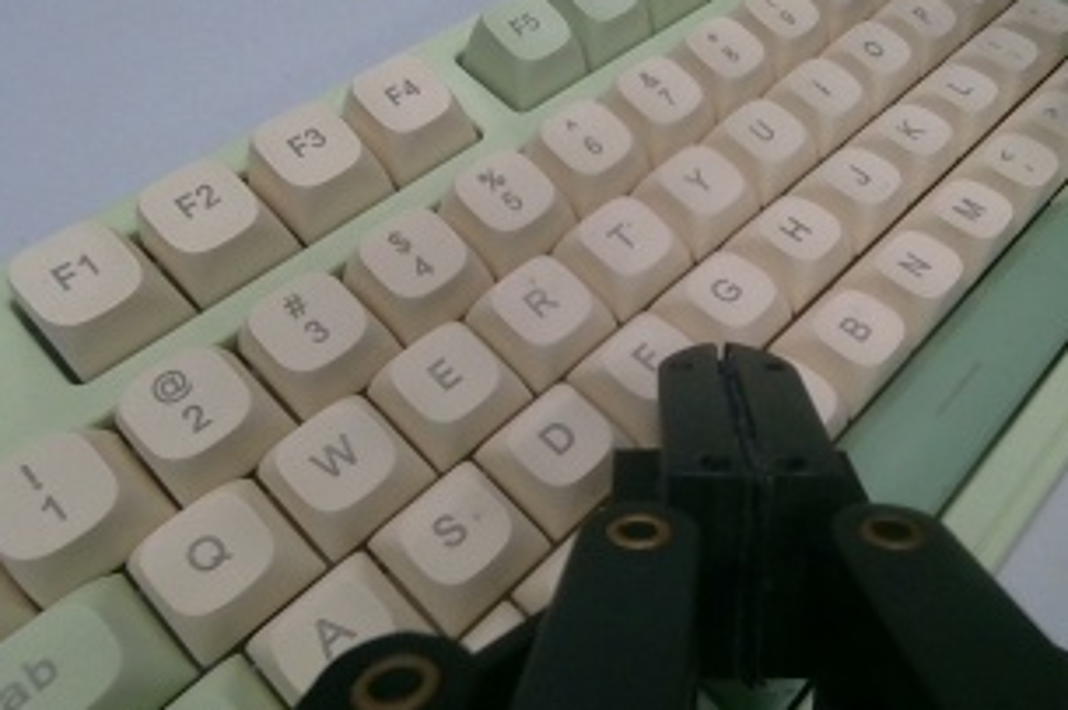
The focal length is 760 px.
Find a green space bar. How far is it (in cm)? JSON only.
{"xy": [922, 435], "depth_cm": 11.5}
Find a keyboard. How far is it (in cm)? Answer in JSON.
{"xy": [856, 159], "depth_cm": 14.3}
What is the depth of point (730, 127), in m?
0.143
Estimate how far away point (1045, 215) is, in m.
0.146
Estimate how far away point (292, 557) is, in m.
0.098
